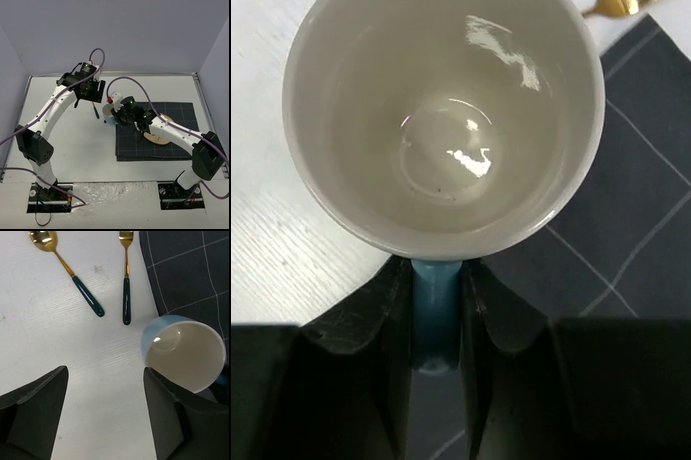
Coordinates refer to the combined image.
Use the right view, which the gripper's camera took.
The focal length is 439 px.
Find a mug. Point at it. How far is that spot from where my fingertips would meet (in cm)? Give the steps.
Where the fingertips would meet: pixel (435, 253), depth ≈ 14.9 cm
Mug: pixel (445, 95), depth ≈ 15.8 cm
Ahead = object depth − fingertip depth = 15.8 − 14.9 = 0.9 cm
Right of the fingertips ≈ 0.4 cm
Down from the fingertips ≈ -5.6 cm
Straight-line distance = √(ahead² + right² + down²) = √(0.9² + 0.4² + (-5.6)²) = 5.7 cm
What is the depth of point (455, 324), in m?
0.12
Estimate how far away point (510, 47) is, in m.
0.13
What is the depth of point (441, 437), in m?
0.27
